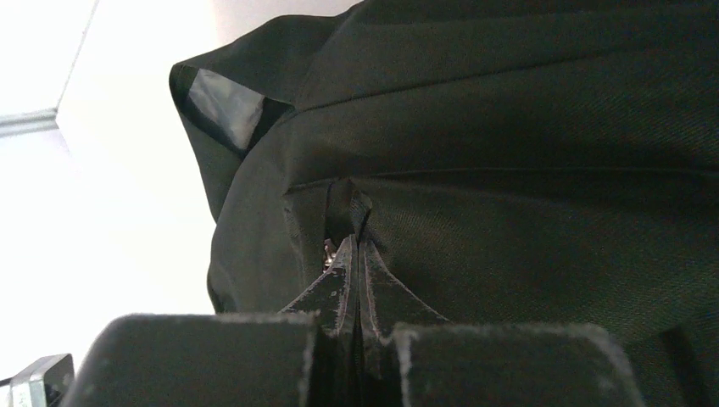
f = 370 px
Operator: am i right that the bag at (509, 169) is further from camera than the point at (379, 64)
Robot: no
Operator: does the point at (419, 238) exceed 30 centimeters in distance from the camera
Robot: no
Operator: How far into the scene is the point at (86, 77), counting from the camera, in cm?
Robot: That's 51.6 centimeters.
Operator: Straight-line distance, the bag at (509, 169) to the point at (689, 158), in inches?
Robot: Looks like 2.3 inches.
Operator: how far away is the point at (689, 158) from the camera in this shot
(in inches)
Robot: Roughly 4.9 inches from the viewpoint.
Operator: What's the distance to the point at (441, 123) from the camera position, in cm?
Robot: Roughly 16.3 centimeters.
